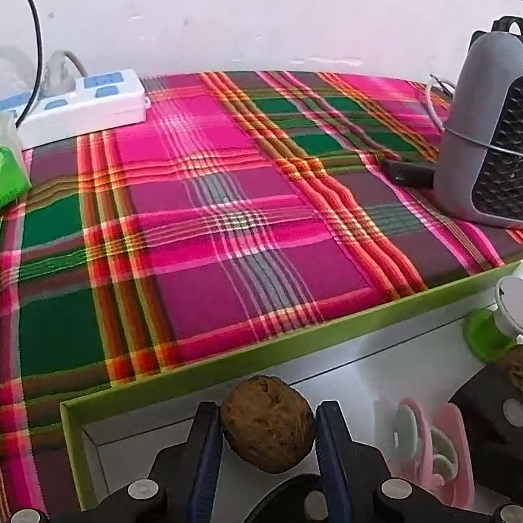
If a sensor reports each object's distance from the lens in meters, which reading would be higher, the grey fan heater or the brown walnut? the grey fan heater
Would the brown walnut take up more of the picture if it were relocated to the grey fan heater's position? no
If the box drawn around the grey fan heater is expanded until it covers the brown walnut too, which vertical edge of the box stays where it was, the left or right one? right
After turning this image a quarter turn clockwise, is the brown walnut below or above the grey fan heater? above
